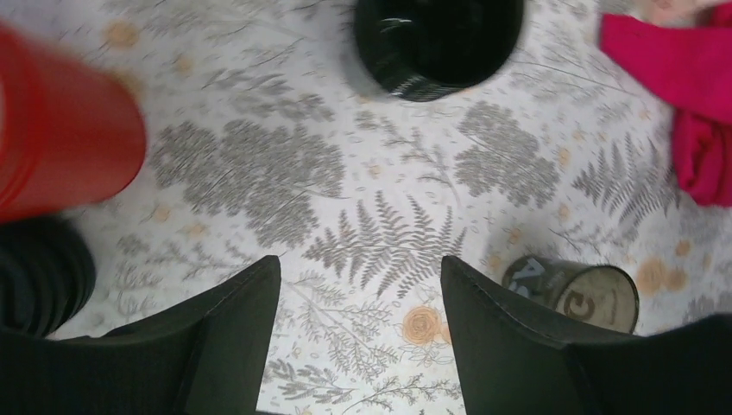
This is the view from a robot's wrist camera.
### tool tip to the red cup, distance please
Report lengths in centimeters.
roughly 16 cm

